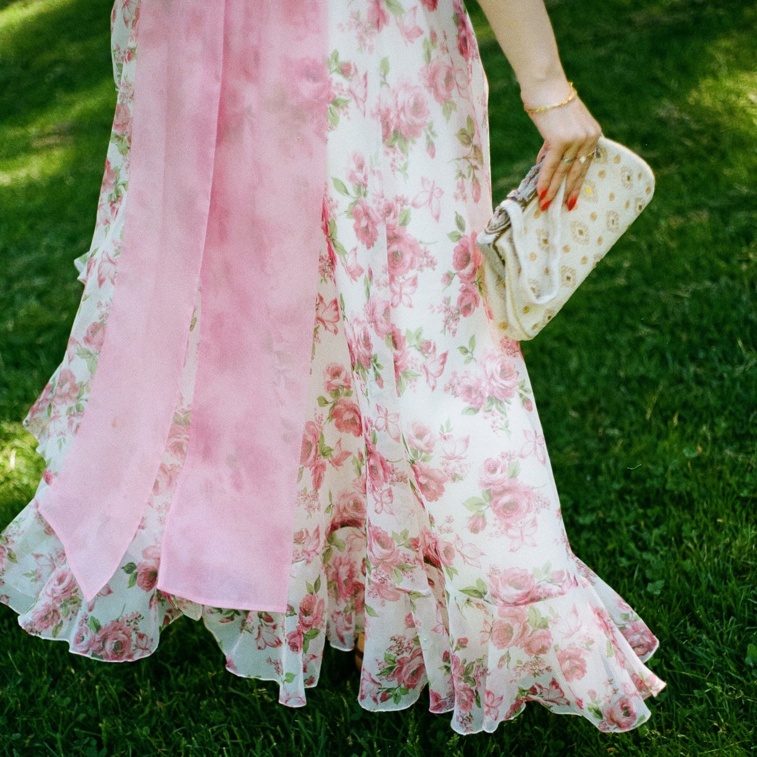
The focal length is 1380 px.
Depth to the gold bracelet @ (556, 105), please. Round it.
1.5 m
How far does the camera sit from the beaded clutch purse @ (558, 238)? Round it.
1.5 m
